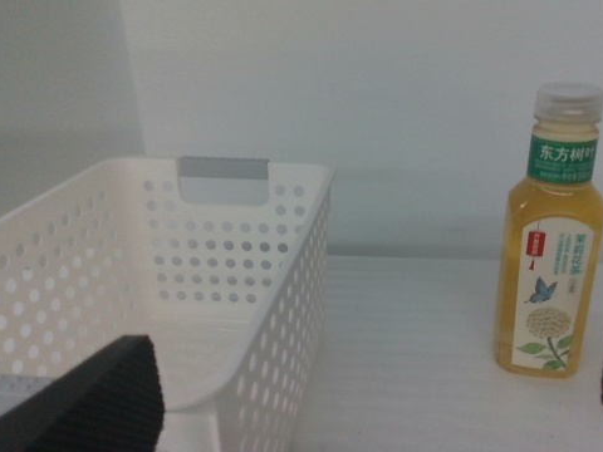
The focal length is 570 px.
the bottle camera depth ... 361 millimeters.
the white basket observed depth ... 435 millimeters.
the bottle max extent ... 203 millimeters.
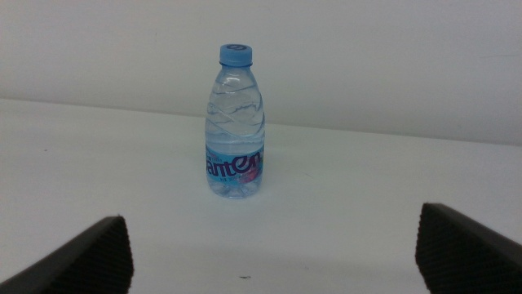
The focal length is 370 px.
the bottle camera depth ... 358 millimeters.
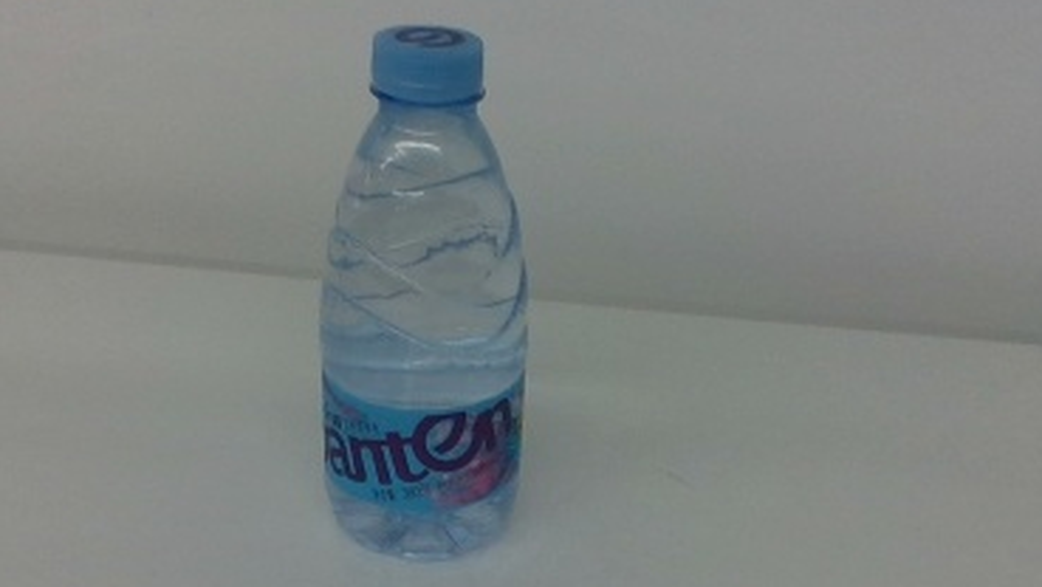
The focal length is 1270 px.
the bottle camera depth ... 359 millimeters.
